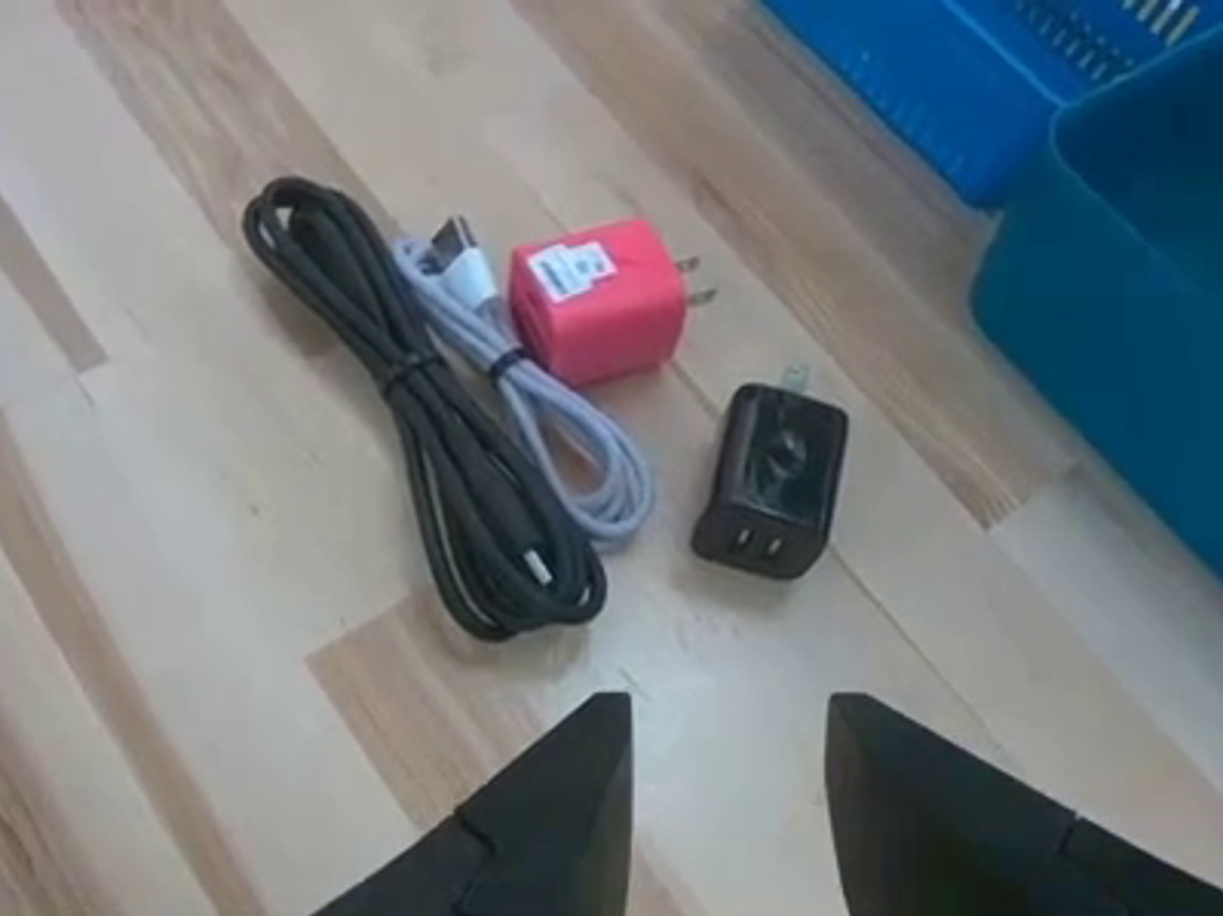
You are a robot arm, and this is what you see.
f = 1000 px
Prompt: Ignoring left and right, is the pink charger at pixel (x=596, y=301) up or down from the black charger at pixel (x=770, y=479) in the picture?
Response: up

Prompt: Check this for me: is the black charger at pixel (x=770, y=479) wider than 46 millimetres?
Response: no

Prompt: Is the pink charger at pixel (x=596, y=301) too wide for fingers limited to a 20 millimetres opening?
Response: yes

